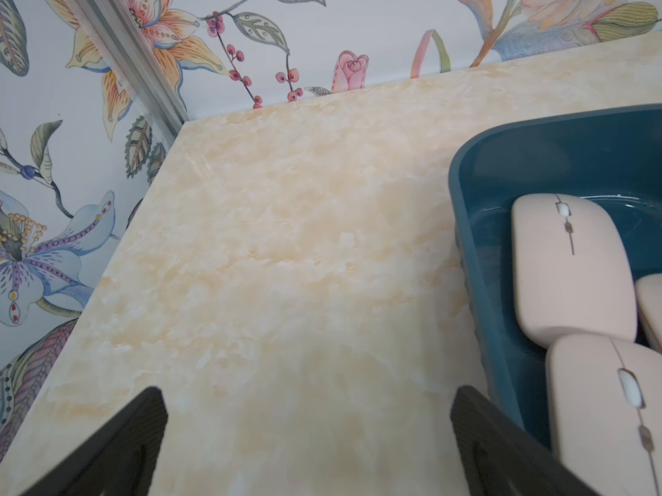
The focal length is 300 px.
[request] Robot self-check: advance 200 millimeters in gripper direction; still short of the blue bin at pixel <656, 161>? Yes or no?
[reply] No.
[request] Am I to the right of the blue bin at pixel <656, 161>, meaning I should slide left? Yes or no?
[reply] No.
[request] Along the gripper's own up/down axis, how far is the blue bin at pixel <656, 161> from the gripper's pointing line (mm)? Use signs: + is up.
[reply] +38
